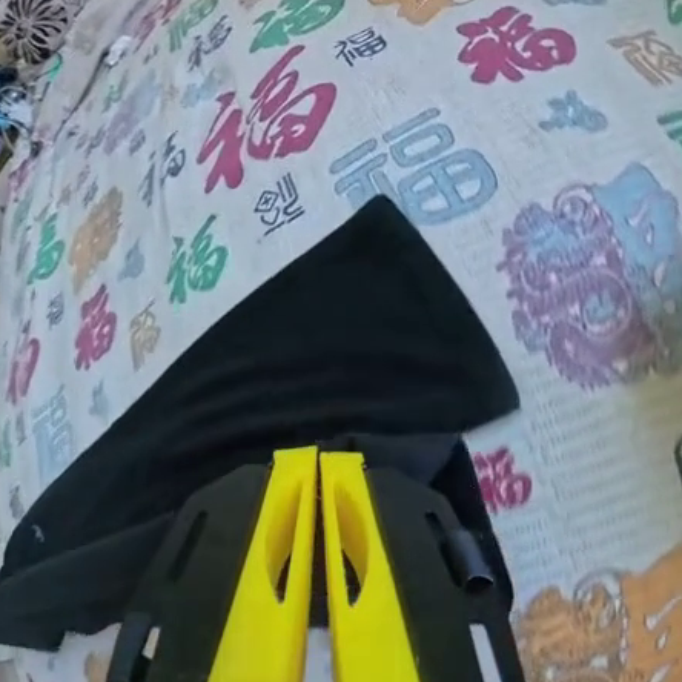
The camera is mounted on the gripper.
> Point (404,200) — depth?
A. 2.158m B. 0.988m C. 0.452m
C. 0.452m
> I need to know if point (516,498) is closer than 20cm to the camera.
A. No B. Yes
A. No
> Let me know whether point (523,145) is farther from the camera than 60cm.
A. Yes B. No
B. No
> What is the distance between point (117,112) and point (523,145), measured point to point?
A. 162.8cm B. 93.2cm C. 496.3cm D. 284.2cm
B. 93.2cm
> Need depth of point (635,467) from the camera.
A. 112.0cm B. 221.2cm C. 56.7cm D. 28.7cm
D. 28.7cm
